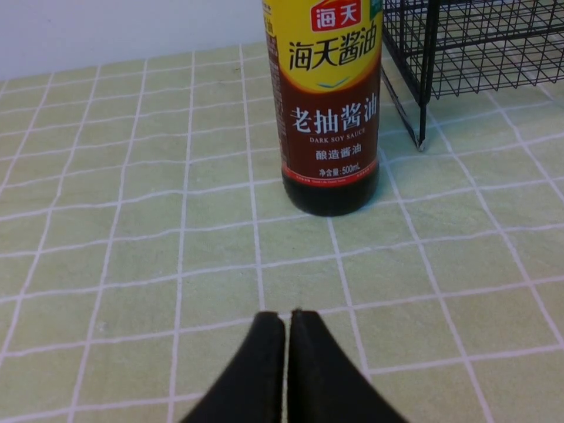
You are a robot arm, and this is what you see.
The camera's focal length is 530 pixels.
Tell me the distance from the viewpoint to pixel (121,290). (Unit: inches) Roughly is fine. 12
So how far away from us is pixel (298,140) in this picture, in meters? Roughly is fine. 0.31
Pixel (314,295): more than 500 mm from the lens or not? no
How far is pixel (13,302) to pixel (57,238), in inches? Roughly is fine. 2
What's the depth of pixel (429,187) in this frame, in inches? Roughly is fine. 14
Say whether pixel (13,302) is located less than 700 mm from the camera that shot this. yes
